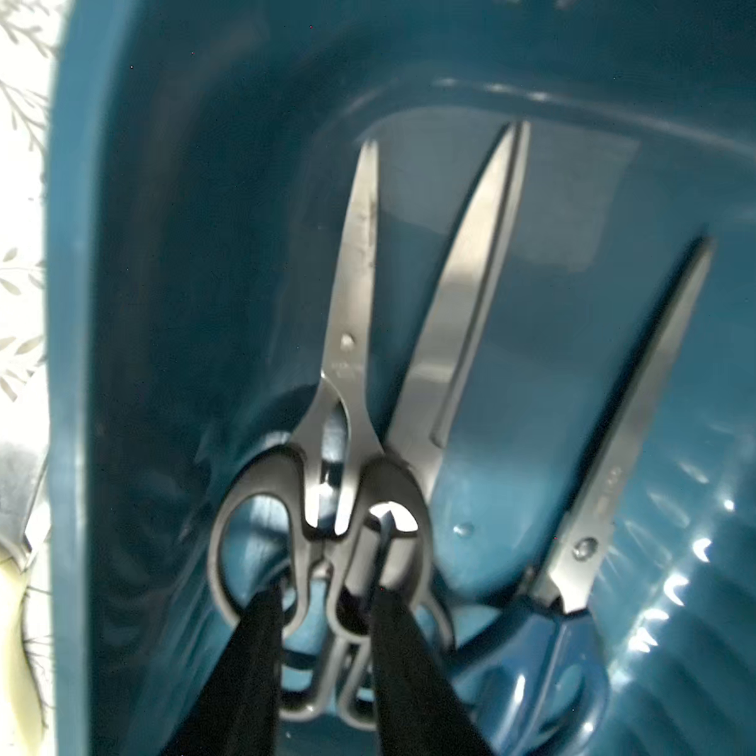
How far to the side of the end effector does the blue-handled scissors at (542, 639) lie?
Right: 65 mm
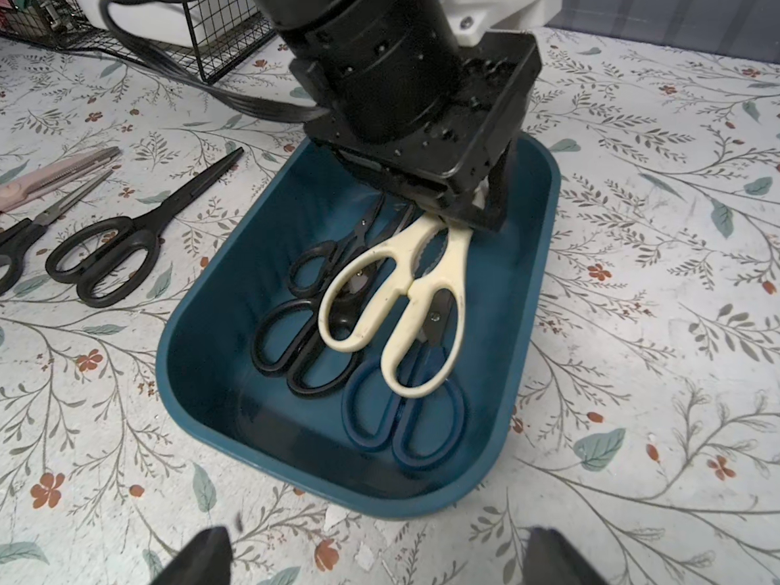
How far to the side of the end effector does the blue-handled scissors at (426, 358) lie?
Right: 24 mm
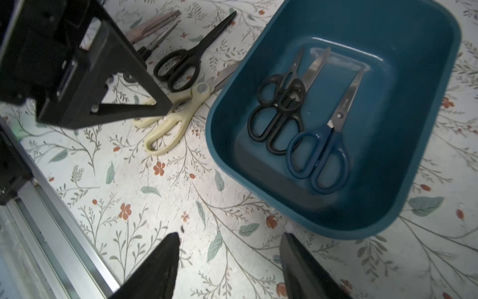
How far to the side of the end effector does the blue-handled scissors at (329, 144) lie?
Right: 108 mm
